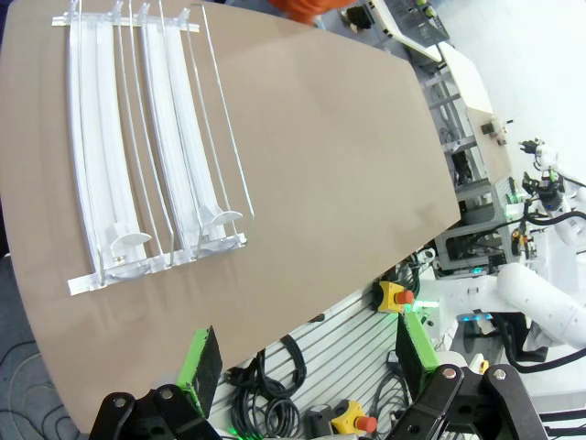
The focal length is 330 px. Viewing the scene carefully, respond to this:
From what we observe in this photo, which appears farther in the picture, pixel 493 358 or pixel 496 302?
pixel 493 358

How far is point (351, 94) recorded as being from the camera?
73.4 centimetres

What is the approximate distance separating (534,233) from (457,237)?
0.76 metres

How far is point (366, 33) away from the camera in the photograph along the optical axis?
10.057 feet

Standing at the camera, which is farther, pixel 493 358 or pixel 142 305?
pixel 493 358

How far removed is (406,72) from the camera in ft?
3.30

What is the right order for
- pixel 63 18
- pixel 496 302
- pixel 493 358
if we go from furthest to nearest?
1. pixel 493 358
2. pixel 496 302
3. pixel 63 18

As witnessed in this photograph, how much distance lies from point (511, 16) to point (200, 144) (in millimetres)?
4757

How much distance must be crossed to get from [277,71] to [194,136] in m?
0.25

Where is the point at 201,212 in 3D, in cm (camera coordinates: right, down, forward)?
(-12.0, -3.0, 39.4)

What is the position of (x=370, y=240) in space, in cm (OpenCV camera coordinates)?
(14.9, 0.8, 68.2)

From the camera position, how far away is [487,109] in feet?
9.73

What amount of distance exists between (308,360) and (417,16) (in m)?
1.33

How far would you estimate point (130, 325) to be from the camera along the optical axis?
1.130 ft

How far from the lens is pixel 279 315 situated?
0.49 metres

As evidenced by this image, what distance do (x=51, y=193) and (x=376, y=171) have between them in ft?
2.12

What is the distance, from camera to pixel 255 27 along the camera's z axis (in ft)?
1.83

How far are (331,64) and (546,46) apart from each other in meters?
4.17

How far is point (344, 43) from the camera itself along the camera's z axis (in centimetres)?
76.4

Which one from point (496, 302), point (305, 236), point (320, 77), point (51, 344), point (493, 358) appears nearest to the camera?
point (51, 344)

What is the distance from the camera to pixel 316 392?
0.70 meters

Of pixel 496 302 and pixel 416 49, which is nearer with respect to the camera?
pixel 496 302

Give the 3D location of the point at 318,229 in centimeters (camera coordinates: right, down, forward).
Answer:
(3.3, -1.3, 58.0)
